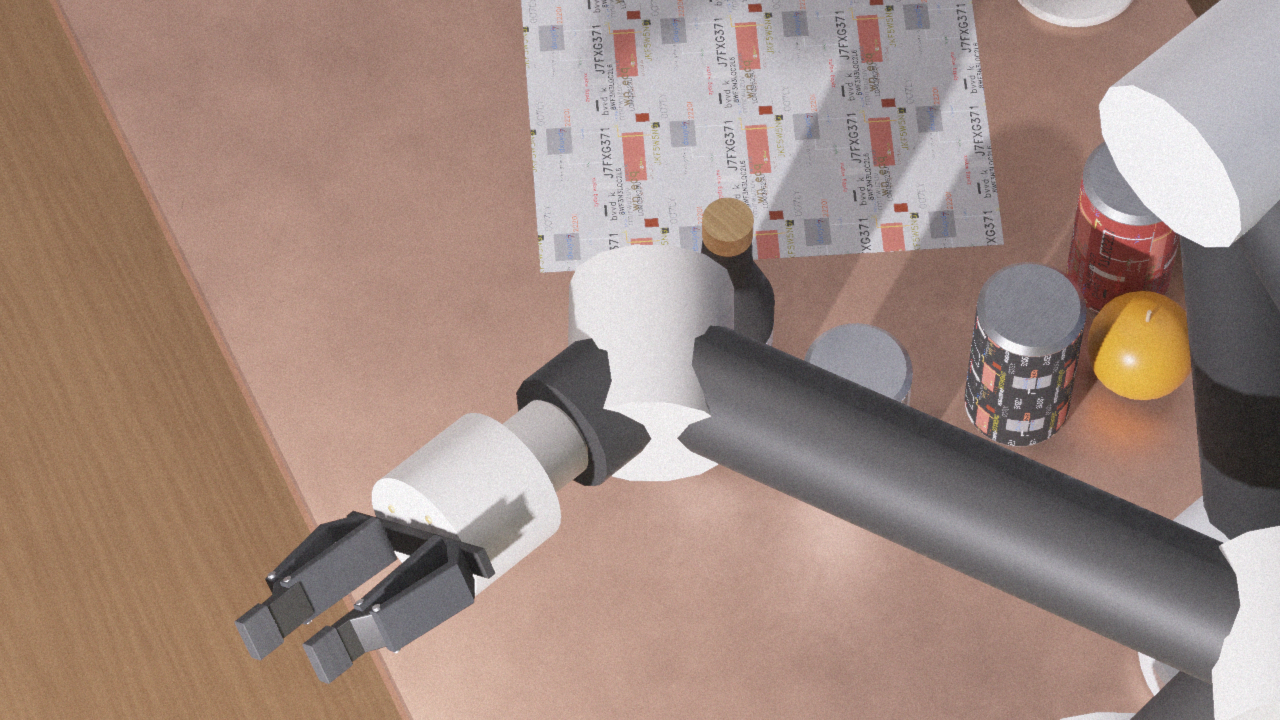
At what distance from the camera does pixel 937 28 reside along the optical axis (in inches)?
114.46

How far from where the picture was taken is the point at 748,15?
2.91 meters

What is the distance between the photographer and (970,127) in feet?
9.41

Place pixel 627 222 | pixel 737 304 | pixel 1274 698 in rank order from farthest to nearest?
pixel 627 222 → pixel 737 304 → pixel 1274 698

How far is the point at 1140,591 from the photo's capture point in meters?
2.29

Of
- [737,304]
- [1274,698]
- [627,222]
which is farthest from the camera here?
[627,222]

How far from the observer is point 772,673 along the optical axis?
2675 millimetres

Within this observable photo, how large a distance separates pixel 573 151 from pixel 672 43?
0.347ft

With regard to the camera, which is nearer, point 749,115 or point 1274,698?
point 1274,698

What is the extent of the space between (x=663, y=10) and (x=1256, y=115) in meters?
0.76

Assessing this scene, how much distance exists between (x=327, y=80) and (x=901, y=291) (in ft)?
1.32

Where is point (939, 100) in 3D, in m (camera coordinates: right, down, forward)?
(0.195, -0.169, 2.879)

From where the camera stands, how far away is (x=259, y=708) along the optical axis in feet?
11.34

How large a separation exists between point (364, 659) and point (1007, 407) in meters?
0.91

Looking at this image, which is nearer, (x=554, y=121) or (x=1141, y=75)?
(x=1141, y=75)

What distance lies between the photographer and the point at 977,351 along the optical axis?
8.818 feet

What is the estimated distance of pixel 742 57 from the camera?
9.500 ft

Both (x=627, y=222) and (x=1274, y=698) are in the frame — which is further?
(x=627, y=222)

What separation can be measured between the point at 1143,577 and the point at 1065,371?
401 mm

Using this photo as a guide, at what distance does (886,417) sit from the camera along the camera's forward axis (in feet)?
7.76

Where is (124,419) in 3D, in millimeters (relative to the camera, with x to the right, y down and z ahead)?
(-419, 48, 3585)

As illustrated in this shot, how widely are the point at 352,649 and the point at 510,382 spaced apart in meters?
0.50

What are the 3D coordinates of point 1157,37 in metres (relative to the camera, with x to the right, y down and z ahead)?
(0.340, -0.212, 2.905)
